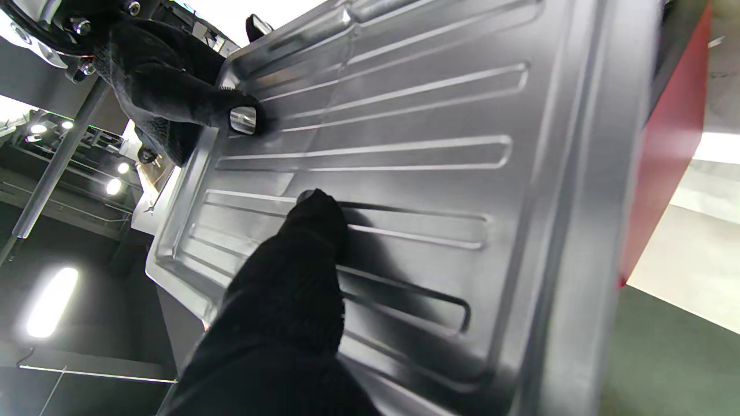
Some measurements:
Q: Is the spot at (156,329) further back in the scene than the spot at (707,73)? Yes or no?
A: yes
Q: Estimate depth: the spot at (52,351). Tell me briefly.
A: About 255cm.
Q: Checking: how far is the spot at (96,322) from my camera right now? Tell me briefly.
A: Estimated at 339cm.
